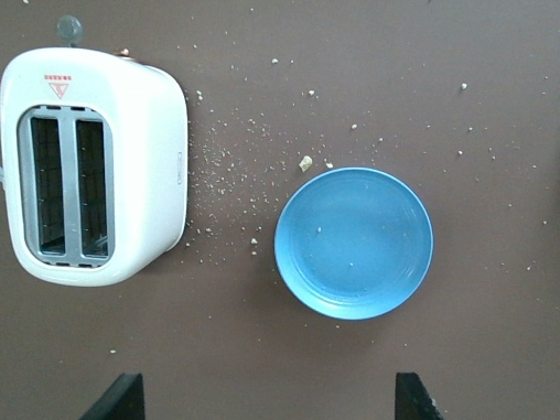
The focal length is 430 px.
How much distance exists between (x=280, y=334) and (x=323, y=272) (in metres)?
0.109

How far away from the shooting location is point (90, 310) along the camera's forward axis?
1.958 ft

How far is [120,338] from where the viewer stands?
60.2 centimetres

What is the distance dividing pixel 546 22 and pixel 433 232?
0.278 metres

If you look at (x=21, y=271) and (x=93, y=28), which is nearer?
(x=93, y=28)

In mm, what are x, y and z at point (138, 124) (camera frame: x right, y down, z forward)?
(-128, -78, 395)

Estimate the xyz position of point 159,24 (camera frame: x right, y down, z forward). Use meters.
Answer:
(-0.144, -0.222, 0.520)

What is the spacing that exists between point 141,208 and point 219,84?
0.202 meters

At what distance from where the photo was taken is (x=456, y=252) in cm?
54.7

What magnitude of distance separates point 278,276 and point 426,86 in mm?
303

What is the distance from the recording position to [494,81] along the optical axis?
0.504m

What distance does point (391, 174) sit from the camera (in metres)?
0.534

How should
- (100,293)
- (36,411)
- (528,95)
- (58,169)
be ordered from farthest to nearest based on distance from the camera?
(36,411)
(100,293)
(528,95)
(58,169)

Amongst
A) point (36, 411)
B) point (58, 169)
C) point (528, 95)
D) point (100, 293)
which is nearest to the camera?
point (58, 169)

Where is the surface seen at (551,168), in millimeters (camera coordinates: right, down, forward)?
(340, -53, 518)

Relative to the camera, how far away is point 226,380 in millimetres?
604

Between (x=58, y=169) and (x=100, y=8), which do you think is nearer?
(x=58, y=169)

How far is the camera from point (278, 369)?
596mm

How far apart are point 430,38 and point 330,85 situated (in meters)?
0.130

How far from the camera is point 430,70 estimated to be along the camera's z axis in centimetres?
50.8

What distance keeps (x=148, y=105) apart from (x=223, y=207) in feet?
0.598

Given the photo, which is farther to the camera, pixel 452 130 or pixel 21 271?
pixel 21 271

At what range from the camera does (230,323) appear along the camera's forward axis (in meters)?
0.587
